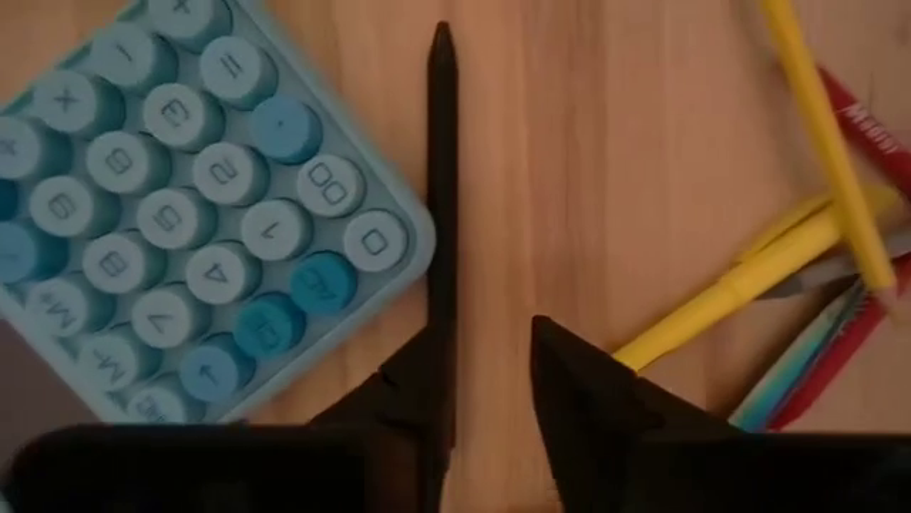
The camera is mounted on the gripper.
Operator: If the photo were rotated 90 degrees clockwise, would the pale blue round-keyed calculator near x=170, y=214 appear below or above the slim black pen near x=443, y=214?
Robot: above
Operator: If crop_x is updated from the slim black pen near x=443, y=214's center x to the pale blue round-keyed calculator near x=170, y=214's center x, does the crop move toward the right or left?
Robot: left
